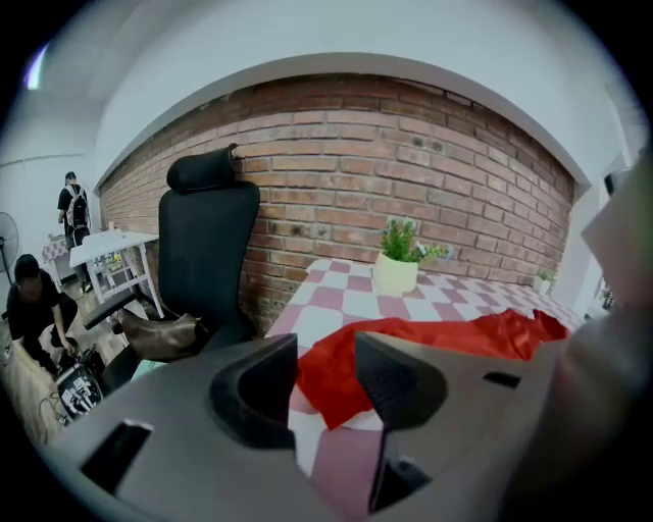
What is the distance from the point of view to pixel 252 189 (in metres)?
0.440

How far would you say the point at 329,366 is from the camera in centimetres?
14.2

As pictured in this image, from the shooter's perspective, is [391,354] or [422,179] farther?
[422,179]

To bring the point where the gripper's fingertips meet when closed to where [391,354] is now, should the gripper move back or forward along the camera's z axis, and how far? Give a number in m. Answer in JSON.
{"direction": "back", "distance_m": 0.048}

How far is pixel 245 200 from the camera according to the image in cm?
43.9

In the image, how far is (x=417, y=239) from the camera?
0.489 m

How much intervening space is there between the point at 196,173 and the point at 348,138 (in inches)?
21.45

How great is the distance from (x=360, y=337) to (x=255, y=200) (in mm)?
490

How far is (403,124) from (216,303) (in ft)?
2.862

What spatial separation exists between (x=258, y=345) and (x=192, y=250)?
59.7 centimetres

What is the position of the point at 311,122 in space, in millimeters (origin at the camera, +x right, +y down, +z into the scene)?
(-57, -475, 426)

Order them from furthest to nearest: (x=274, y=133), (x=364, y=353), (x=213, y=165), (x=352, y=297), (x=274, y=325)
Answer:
(x=274, y=133)
(x=213, y=165)
(x=352, y=297)
(x=274, y=325)
(x=364, y=353)

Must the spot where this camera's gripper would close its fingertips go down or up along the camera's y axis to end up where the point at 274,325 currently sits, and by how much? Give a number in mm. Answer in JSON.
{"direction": "down", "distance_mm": 50}

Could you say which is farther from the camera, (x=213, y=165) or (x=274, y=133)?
(x=274, y=133)

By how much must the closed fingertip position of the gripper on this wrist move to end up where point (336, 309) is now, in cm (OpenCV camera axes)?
(0.7, 3.9, 16.9)

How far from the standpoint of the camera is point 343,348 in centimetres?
16.6

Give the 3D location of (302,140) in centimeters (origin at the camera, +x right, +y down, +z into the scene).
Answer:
(-8.9, -41.5, 45.0)

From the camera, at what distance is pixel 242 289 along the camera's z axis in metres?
0.676

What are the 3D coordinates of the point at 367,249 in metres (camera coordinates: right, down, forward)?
(0.139, -0.037, 0.528)

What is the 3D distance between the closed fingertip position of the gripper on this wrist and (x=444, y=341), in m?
0.181

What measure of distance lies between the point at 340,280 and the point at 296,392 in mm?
282

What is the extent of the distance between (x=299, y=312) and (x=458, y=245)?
1.925 ft

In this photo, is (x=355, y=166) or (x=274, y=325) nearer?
(x=274, y=325)

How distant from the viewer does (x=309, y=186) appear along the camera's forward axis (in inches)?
19.50

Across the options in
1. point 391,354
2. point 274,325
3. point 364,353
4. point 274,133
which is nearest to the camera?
point 391,354

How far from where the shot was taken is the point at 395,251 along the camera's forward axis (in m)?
0.357

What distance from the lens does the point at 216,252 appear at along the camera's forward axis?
17.57 inches
